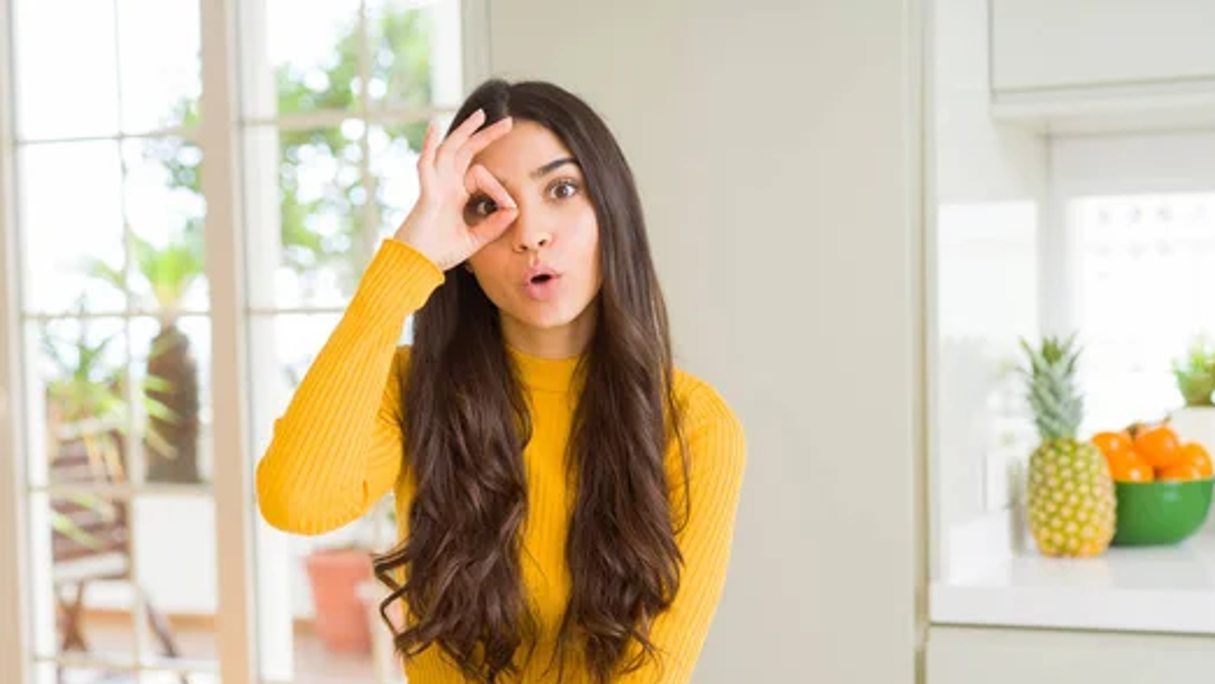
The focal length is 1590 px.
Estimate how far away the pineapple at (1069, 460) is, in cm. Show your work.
Endpoints: (1066, 337), (1072, 558)
True size ≈ 36.8 cm
Size in pixels = √((1072 − 1066)² + (558 − 337)²) = 221 px
Distance = focal length × true size ÷ size in pixels = 1590 × 36.8 ÷ 221 = 264.8 cm
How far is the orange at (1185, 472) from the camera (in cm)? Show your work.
Endpoints: (1156, 474), (1208, 474)
True size ≈ 9.1 cm
Size in pixels = 1208 − 1156 = 52 px
Distance = focal length × true size ÷ size in pixels = 1590 × 9.1 ÷ 52 = 278.2 cm
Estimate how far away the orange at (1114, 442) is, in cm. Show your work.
Endpoints: (1096, 446), (1130, 436)
True size ≈ 6.3 cm
Size in pixels = √((1130 − 1096)² + (446 − 436)²) = 35 px
Distance = focal length × true size ÷ size in pixels = 1590 × 6.3 ÷ 35 = 286.2 cm
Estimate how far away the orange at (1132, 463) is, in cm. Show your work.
Endpoints: (1108, 467), (1153, 467)
True size ≈ 7.7 cm
Size in pixels = 1153 − 1108 = 45 px
Distance = focal length × true size ÷ size in pixels = 1590 × 7.7 ÷ 45 = 272.1 cm
